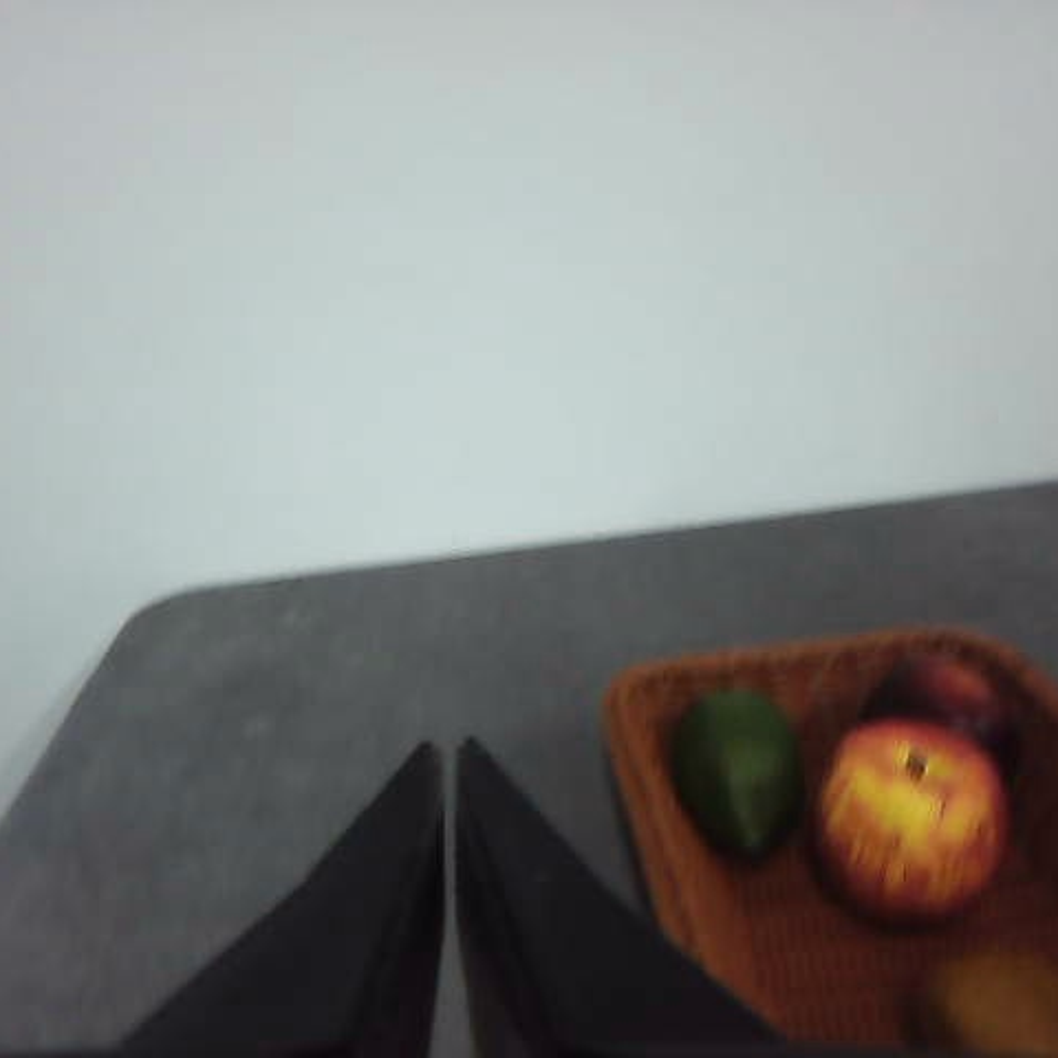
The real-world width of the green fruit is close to 0.053 m.
